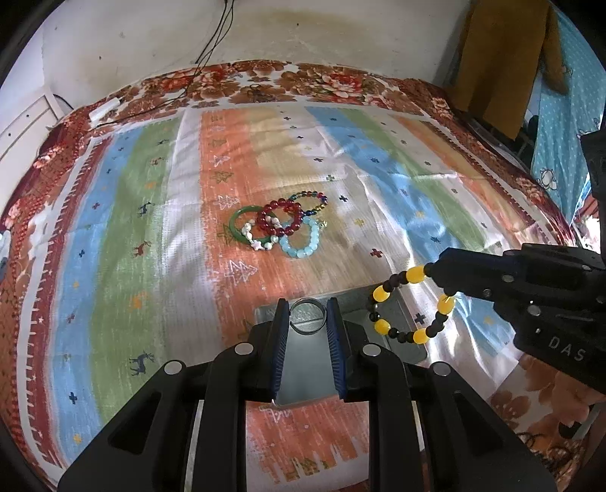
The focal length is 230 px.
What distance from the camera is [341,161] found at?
45.8cm

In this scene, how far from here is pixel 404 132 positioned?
65.3 cm

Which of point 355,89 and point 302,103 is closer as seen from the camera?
point 302,103

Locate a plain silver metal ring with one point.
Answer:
(308, 311)

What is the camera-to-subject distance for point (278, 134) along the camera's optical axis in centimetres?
49.5

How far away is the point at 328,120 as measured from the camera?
586 mm

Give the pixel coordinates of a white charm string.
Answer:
(261, 242)

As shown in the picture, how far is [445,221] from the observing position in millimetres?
400

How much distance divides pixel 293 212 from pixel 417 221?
0.729ft

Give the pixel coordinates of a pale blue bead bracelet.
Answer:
(303,244)

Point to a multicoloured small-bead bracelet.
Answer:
(311, 199)

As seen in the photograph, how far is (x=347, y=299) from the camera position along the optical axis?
21.8 cm

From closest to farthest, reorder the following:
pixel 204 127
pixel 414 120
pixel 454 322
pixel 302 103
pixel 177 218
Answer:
pixel 454 322 → pixel 177 218 → pixel 204 127 → pixel 302 103 → pixel 414 120

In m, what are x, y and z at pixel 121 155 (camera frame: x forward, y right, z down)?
(0.396, -0.452, -0.230)

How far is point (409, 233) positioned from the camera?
1.191ft

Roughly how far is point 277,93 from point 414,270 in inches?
31.32

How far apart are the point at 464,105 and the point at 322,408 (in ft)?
4.31

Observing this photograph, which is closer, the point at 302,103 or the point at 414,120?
the point at 302,103

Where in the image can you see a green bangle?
(238, 223)

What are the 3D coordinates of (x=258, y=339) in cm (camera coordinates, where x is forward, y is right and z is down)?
(8.8, -2.0, 3.6)

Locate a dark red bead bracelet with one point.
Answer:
[280,221]

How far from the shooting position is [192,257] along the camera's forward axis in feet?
0.92

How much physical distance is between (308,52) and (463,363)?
3.789ft
